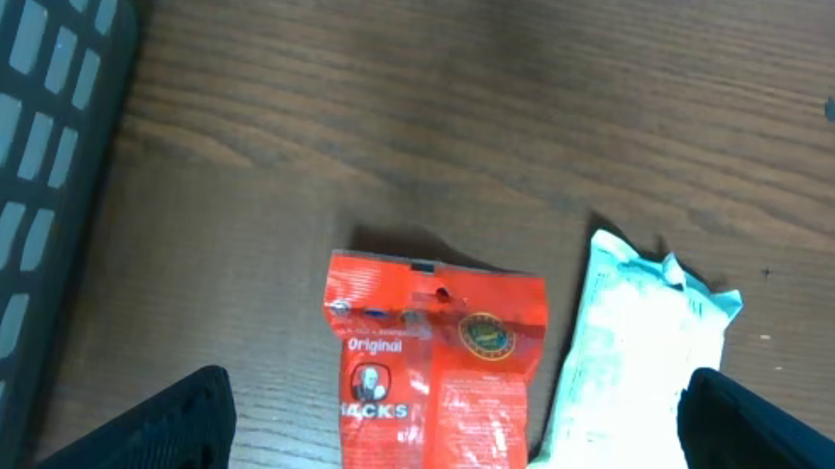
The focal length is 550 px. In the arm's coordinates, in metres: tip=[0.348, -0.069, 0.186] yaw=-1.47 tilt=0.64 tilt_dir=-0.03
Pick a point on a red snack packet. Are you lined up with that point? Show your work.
Red snack packet: pixel (439, 324)
Going straight down, the gripper lands at: (416, 338)
Gap right in the picture ≈ 0.012 m
Gap up in the picture ≈ 0.007 m
Picture right, in the arm's axes = (cos(yaw), sin(yaw)) = (cos(-1.47), sin(-1.47)) = (0.101, -0.995)
Picture up, in the arm's axes = (-sin(yaw), cos(yaw)) = (0.995, 0.101)
Move = gap right * picture right + gap up * picture up = 0.012 * (0.101, -0.995) + 0.007 * (0.995, 0.101) = (0.008, -0.011) m
Goal = tip + move = (0.348, -0.069) + (0.008, -0.011) = (0.356, -0.080) m
Distance to move = sqrt(0.008^2 + (-0.011)^2) = 0.014 m
Lined up (within 0.02 m)? 0.014 < 0.02, so yes
